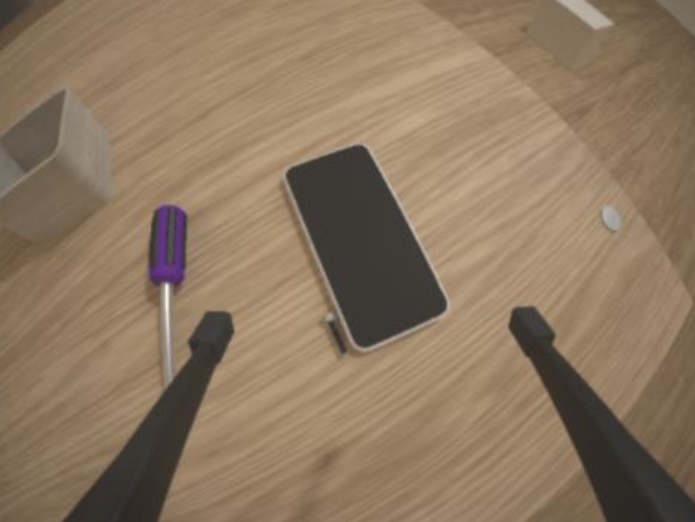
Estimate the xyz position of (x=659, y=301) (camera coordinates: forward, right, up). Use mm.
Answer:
(222, 284, -37)

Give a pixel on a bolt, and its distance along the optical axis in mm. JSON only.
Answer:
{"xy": [335, 331], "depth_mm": 213}

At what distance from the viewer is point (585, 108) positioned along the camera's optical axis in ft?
3.752

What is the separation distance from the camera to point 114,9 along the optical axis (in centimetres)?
36.7

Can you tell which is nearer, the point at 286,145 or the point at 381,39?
the point at 286,145

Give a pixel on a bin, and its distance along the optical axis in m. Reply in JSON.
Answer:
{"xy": [57, 180], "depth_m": 0.195}

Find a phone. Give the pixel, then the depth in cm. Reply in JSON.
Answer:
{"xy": [365, 247], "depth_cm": 22.8}

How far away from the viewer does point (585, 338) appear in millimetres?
215

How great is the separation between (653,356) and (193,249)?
389mm

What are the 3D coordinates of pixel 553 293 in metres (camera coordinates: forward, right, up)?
(0.226, 0.154, -0.025)

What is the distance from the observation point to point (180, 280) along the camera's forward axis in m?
0.215

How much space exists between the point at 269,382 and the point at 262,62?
29.2 centimetres

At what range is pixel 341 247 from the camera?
0.748 ft

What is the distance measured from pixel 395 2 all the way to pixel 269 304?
1.237 feet

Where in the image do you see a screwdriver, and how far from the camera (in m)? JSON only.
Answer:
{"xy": [168, 274], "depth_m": 0.205}

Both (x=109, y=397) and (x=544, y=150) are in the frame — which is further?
(x=544, y=150)

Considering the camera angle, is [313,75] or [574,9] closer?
[313,75]

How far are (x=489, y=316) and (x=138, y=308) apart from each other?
0.252 metres

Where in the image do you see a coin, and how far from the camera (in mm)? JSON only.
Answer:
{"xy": [610, 219], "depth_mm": 244}

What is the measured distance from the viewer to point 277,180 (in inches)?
9.98

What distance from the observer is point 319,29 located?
0.315 meters

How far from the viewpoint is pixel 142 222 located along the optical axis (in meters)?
0.244
